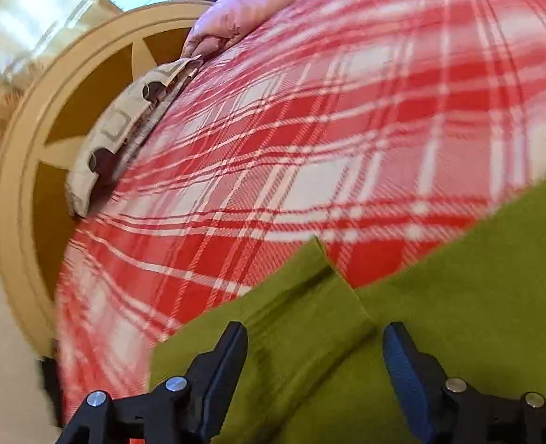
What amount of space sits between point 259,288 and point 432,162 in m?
0.12

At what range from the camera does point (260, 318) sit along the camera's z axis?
150mm

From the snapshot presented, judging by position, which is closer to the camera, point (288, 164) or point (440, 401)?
point (440, 401)

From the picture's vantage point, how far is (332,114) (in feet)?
0.70

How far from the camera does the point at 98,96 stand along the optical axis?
894mm

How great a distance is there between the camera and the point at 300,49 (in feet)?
1.19

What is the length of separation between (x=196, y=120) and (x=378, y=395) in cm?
48.2

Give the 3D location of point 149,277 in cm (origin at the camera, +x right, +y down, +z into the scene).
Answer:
(-12.6, 5.2, 26.9)

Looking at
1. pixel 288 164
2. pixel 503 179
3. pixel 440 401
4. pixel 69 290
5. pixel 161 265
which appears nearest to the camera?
pixel 440 401

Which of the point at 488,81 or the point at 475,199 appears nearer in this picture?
the point at 475,199

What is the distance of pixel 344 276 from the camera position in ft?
0.45

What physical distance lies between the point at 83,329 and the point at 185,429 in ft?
1.38

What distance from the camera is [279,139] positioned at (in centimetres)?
24.4

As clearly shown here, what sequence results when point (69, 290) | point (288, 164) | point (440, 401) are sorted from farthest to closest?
point (69, 290)
point (288, 164)
point (440, 401)

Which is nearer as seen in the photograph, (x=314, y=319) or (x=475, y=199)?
(x=475, y=199)

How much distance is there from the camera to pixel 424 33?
0.681 feet

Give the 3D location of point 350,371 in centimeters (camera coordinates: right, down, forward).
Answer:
(3.3, 6.6, 11.3)

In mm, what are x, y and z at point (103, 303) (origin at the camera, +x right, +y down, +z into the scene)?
(-238, 102, 340)

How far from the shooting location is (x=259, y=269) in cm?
17.3

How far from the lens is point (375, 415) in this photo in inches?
3.75

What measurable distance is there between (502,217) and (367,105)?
0.426 feet

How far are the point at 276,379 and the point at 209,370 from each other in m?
0.05

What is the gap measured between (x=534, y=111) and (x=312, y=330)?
17.4 cm
